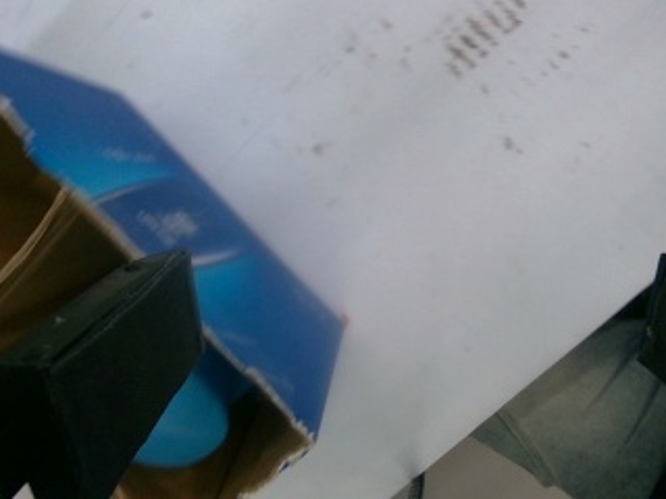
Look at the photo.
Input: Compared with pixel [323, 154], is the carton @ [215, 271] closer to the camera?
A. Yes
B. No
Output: A
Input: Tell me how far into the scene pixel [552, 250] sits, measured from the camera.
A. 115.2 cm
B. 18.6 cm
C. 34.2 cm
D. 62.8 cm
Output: C
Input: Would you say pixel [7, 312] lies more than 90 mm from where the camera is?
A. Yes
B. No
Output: A
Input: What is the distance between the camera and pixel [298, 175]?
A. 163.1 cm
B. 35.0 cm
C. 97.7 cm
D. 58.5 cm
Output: B
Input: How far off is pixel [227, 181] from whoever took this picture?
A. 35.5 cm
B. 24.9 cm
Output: A
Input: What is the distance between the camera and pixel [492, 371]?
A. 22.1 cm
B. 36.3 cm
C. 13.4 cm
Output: B
